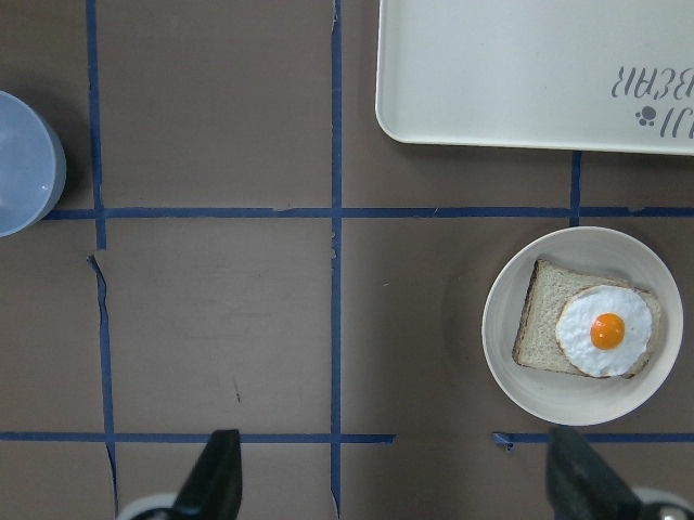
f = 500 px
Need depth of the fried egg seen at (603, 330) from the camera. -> 489 mm
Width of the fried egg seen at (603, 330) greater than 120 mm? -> No
